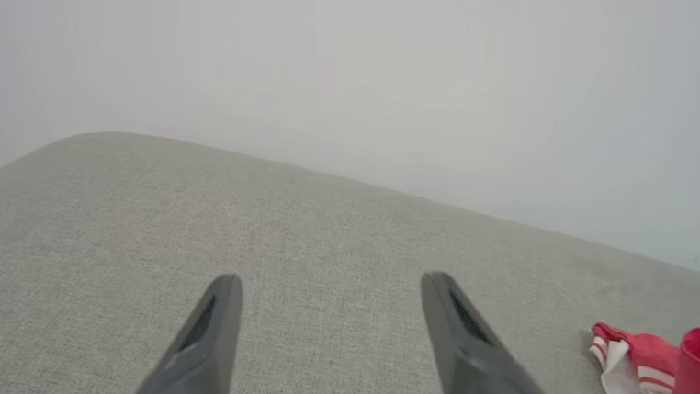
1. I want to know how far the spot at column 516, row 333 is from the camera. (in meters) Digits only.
0.315
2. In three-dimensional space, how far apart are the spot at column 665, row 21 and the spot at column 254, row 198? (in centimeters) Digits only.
57.0
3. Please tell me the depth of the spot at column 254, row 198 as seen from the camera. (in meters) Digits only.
0.408
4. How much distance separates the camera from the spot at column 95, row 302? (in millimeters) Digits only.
259
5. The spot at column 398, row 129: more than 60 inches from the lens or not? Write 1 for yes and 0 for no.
0
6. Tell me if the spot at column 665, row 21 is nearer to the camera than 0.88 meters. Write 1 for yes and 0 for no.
1
